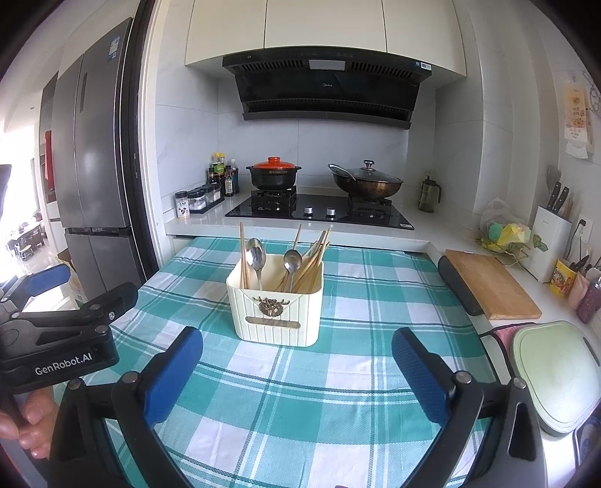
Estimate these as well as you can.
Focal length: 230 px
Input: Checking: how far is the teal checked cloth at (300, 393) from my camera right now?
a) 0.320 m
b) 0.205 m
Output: a)
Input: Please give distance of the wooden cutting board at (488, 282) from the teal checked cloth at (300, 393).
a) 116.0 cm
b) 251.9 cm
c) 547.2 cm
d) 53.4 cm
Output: d)
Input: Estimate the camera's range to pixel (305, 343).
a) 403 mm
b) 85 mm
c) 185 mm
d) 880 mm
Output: a)
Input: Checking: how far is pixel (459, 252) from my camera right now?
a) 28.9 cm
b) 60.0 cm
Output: b)
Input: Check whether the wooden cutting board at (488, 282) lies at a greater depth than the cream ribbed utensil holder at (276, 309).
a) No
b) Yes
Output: b)
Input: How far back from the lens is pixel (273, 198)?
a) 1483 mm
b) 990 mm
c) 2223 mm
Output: b)
